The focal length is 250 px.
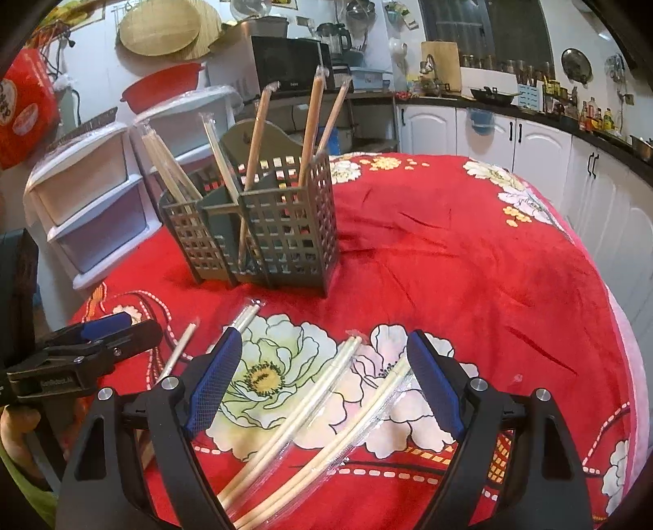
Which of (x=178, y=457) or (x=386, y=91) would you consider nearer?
(x=178, y=457)

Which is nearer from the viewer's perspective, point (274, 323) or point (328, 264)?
point (274, 323)

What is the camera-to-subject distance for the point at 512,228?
0.257 meters

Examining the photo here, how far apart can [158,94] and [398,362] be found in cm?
86.8

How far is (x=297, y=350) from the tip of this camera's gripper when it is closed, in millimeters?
71

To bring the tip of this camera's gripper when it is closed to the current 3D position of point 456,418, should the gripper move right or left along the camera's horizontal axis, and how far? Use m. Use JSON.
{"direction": "right", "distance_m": 0.039}

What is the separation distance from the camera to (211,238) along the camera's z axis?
9.22 inches

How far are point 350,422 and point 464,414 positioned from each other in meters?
0.098

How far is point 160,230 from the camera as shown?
44.8cm

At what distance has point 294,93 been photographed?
81.4 cm

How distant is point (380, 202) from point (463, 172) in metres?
0.228

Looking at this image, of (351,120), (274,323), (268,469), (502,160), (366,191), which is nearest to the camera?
(268,469)

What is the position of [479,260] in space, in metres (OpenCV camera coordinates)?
(0.157, -0.007, 0.219)

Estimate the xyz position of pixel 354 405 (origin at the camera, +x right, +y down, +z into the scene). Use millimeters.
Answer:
(20, 91, 147)

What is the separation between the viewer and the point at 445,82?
1445 mm

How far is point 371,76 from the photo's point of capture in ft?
3.964

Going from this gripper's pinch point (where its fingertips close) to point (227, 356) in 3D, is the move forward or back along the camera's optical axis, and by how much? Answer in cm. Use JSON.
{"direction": "back", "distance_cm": 3.4}

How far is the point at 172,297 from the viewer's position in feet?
0.877

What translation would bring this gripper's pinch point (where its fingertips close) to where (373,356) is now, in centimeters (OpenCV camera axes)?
(3.5, 2.9, 4.6)

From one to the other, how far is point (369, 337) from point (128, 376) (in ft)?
0.781

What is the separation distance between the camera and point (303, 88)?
0.841 meters

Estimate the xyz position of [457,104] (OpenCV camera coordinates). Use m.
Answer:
(0.847, -1.034, 1.173)

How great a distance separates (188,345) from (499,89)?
2.333 m

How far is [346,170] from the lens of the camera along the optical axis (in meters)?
0.474

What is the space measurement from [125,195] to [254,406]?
0.699 metres

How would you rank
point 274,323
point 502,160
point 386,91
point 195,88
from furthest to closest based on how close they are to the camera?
point 386,91, point 502,160, point 195,88, point 274,323

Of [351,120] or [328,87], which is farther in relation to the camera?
[351,120]
